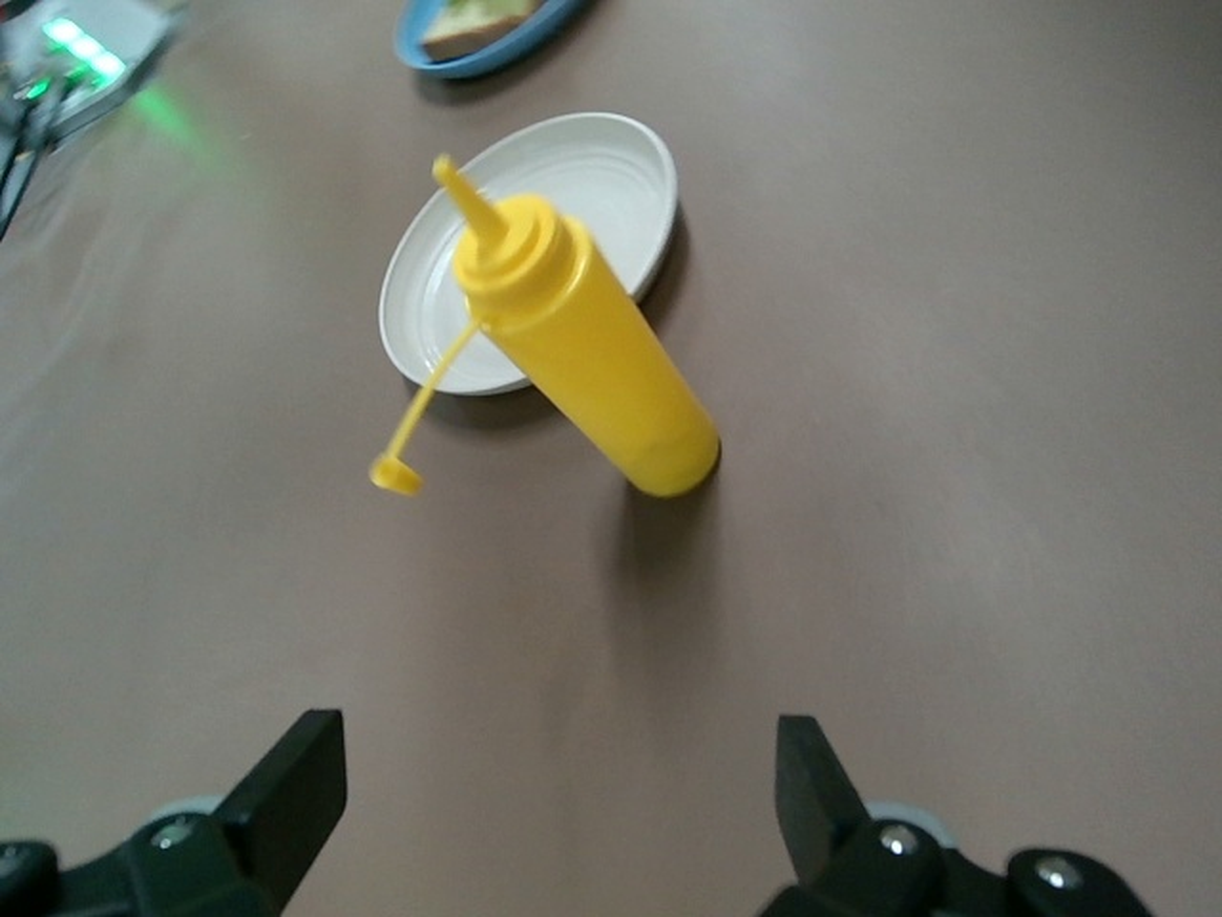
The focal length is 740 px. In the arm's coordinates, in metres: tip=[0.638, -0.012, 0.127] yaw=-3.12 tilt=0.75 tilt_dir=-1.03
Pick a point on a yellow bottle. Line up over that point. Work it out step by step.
Yellow bottle: at (583, 354)
Spot straight below the gripper: (739, 785)
Error right in the image ≈ -0.003 m
Error up in the image ≈ 0.116 m
Image right, in the arm's axes = (cos(yaw), sin(yaw)) = (cos(-3.12), sin(-3.12)) = (-1.000, -0.022)
Image up, in the arm's axes = (-sin(yaw), cos(yaw)) = (0.022, -1.000)
Move = error right × image right + error up × image up = -0.003 × (-1.000, -0.022) + 0.116 × (0.022, -1.000) = (0.006, -0.116) m
New position = tip + move = (0.638, -0.012) + (0.006, -0.116) = (0.644, -0.128) m
Length of the move = √(0.006² + (-0.116)²) = 0.116 m
Lined up before moving (within 0.02 m)? 0.116 ≥ 0.02, so no
